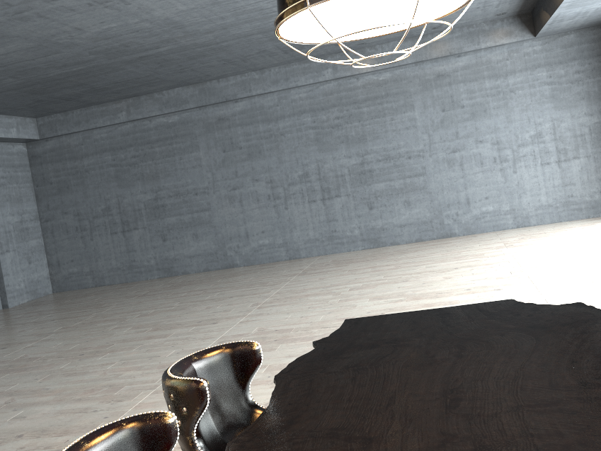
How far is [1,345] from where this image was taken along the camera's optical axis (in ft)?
32.0

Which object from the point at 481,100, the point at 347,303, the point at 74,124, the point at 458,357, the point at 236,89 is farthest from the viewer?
the point at 74,124

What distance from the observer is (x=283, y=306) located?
904 cm

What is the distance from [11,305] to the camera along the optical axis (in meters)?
14.3

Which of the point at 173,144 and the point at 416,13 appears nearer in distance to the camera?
the point at 416,13

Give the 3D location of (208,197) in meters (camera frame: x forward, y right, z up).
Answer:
(14.66, -2.15, 0.65)

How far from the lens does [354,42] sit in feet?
41.6

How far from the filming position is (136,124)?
14.9 metres

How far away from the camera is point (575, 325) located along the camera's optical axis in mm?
2657

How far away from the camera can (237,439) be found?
6.73 ft

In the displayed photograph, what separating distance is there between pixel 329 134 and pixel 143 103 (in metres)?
4.46

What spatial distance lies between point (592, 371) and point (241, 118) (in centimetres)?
1274

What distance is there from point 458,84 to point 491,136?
4.29 ft

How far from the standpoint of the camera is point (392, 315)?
133 inches

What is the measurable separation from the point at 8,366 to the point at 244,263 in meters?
7.02

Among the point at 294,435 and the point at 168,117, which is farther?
the point at 168,117

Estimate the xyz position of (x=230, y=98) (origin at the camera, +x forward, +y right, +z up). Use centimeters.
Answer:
(1412, -159, 289)

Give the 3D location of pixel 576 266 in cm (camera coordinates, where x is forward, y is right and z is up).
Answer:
(837, 366, -54)

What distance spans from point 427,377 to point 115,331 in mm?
7703

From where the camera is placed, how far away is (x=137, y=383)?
20.7 feet

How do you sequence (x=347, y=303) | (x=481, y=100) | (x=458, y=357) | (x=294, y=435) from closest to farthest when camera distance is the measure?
(x=294, y=435) → (x=458, y=357) → (x=347, y=303) → (x=481, y=100)

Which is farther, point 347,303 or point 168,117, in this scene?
point 168,117

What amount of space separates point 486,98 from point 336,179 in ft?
11.9
